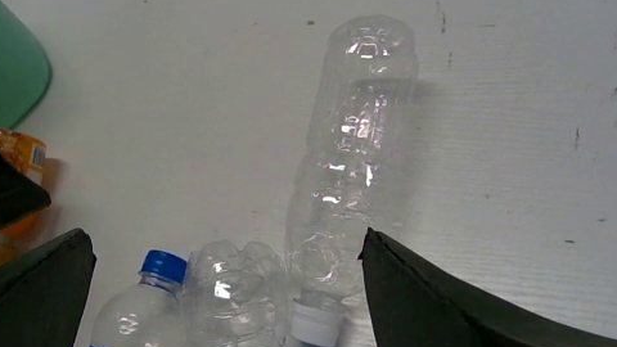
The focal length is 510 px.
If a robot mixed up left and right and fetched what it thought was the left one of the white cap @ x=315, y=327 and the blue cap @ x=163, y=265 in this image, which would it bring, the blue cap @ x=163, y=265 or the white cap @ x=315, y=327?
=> the white cap
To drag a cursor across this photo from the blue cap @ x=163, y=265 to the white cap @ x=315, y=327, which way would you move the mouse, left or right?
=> right
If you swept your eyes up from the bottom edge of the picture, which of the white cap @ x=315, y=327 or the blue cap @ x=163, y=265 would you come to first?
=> the white cap
